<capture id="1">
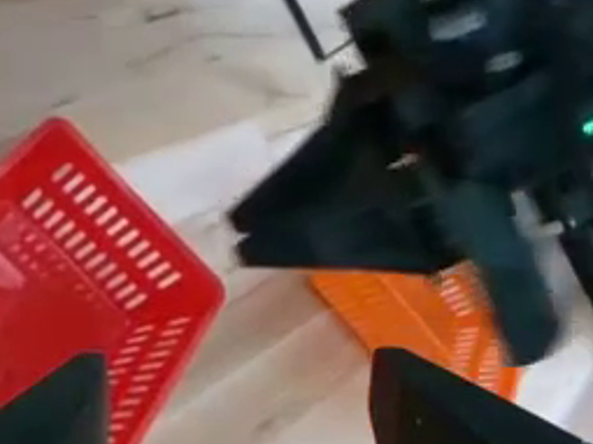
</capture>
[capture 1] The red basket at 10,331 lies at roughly 32.3 centimetres from the camera.
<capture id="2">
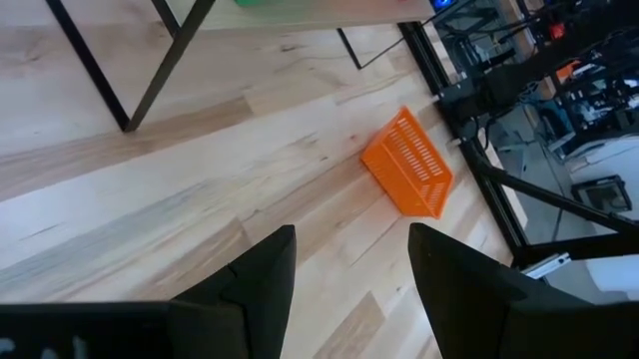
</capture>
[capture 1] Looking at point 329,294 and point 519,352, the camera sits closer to point 519,352.
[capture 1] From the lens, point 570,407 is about 66.1 centimetres away.
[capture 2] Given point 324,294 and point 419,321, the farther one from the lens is point 419,321.
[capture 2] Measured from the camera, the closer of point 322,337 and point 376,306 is point 322,337.
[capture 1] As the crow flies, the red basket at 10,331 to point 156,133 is 15.7 centimetres.
